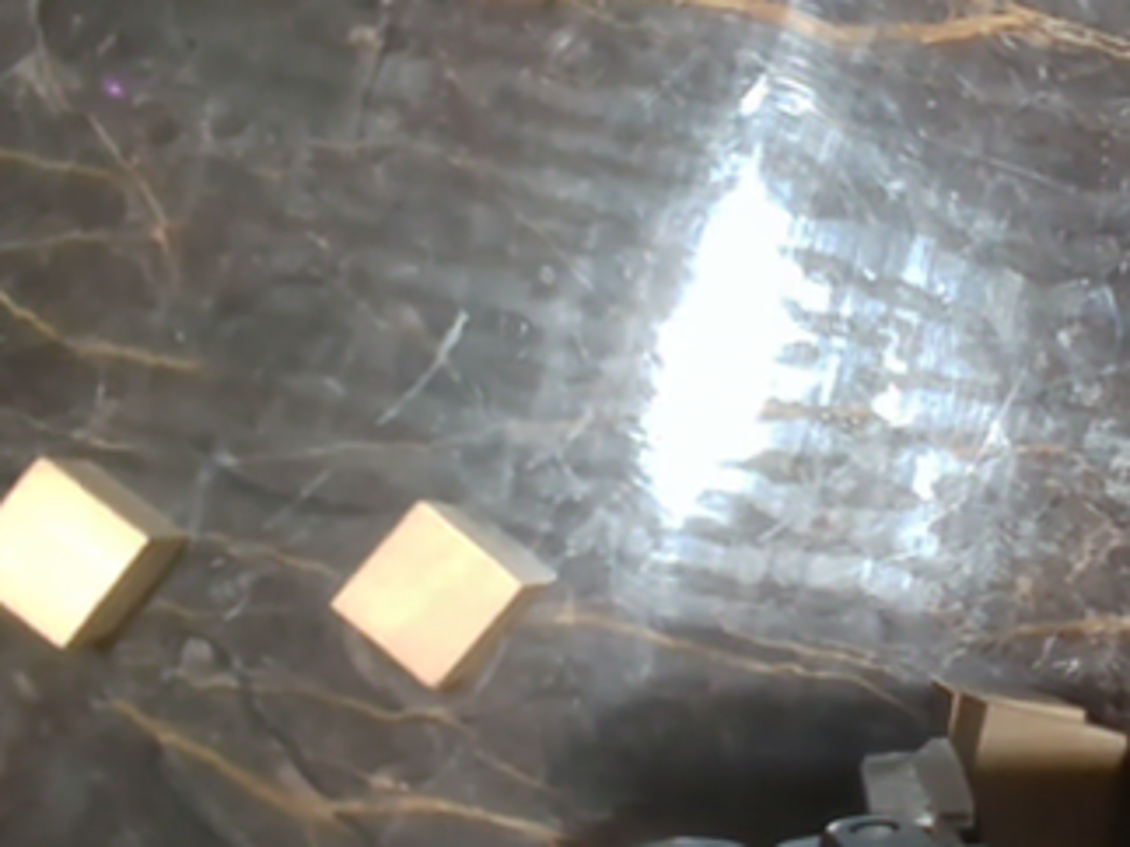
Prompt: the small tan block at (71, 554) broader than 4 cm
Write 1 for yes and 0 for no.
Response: 0

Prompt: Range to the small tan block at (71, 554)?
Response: About 0.224 m from the camera.

